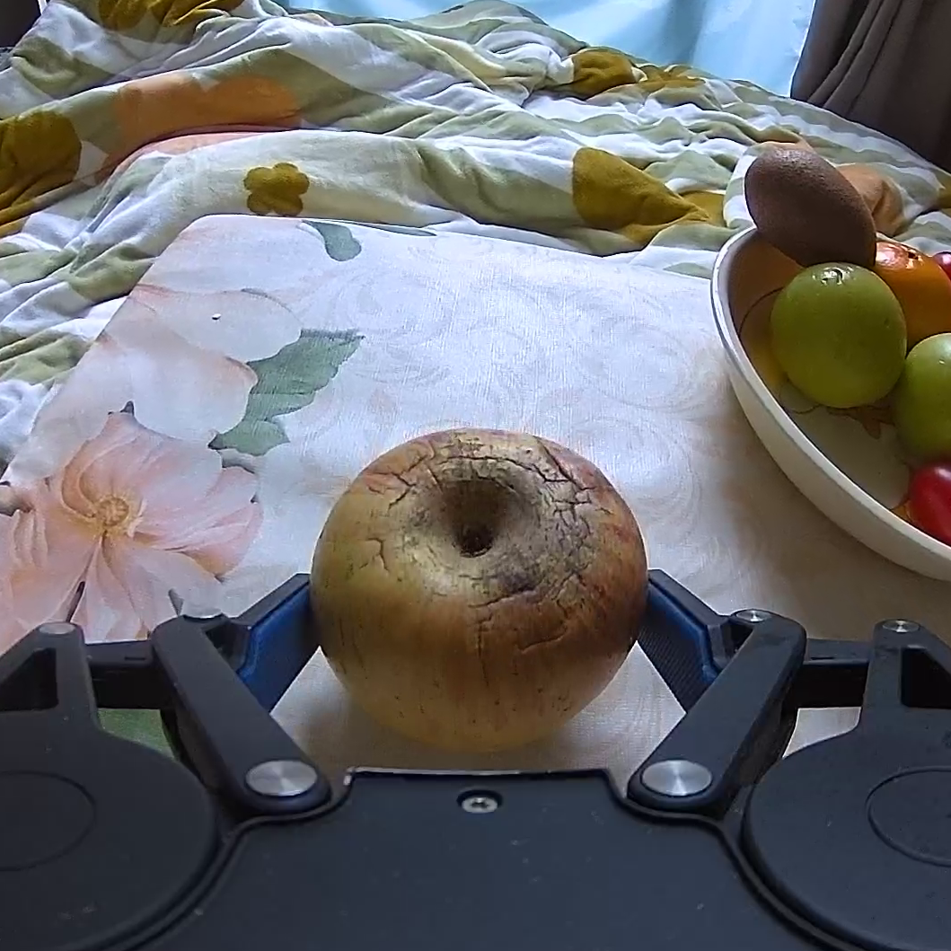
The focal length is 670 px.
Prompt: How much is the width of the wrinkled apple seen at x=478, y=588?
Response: 6.5 cm.

